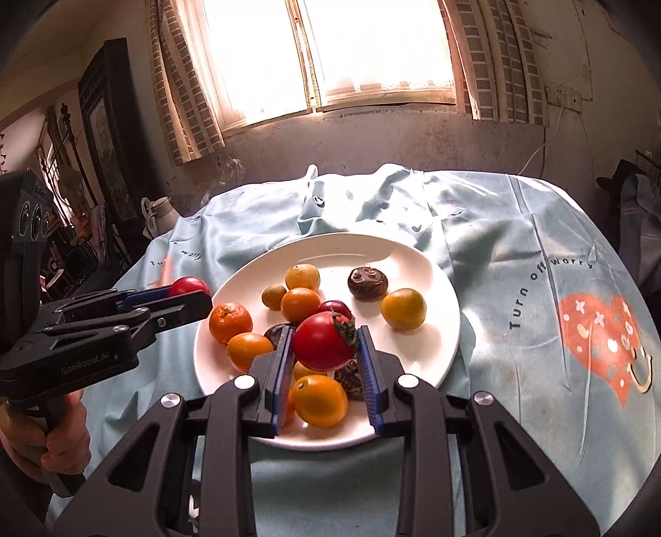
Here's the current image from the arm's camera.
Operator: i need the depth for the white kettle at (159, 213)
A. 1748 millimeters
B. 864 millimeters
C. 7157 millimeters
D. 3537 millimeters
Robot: B.
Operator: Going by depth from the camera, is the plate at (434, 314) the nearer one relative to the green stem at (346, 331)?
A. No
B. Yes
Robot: A.
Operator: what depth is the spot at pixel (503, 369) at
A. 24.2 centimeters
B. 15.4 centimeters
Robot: B.
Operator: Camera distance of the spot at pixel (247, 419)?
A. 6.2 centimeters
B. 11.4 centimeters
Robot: A.
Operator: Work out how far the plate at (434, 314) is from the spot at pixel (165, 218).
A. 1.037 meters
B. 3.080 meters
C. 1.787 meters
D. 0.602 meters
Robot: A.
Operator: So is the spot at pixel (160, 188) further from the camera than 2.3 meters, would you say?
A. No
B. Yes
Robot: A.
